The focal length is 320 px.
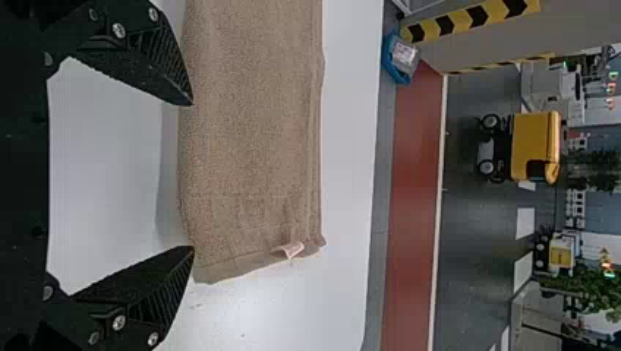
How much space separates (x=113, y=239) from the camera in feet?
0.74

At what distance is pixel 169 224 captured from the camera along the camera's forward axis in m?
0.26

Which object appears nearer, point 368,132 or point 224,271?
point 224,271

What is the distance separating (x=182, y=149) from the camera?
0.26 meters

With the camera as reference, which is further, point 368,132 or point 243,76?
point 368,132

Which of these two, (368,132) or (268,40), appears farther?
(368,132)

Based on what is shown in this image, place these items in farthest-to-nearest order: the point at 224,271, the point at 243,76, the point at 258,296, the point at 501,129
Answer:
the point at 501,129 > the point at 258,296 > the point at 243,76 > the point at 224,271

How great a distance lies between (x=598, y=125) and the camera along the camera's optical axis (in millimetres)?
9845

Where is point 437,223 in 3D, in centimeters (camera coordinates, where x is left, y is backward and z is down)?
(-109.0, -283.6, 43.8)

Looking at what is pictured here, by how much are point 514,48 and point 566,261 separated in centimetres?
659.4

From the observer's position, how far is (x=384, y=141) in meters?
2.09

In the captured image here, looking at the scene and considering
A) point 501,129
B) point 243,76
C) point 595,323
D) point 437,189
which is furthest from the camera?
point 595,323

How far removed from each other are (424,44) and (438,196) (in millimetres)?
1317

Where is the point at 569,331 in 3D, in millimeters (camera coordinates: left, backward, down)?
(-5396, -6710, 3347)

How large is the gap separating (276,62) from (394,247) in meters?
2.12

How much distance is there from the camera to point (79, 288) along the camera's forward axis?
0.21 meters

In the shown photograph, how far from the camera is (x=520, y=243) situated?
5854mm

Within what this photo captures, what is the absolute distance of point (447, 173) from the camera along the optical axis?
9.832 ft

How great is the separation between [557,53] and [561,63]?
4.71 metres

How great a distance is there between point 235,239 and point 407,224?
228.0cm

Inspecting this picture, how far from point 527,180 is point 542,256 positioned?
452.8cm

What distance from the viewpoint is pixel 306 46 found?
357 mm

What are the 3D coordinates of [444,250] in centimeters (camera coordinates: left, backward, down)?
(-121.5, -297.7, 72.2)
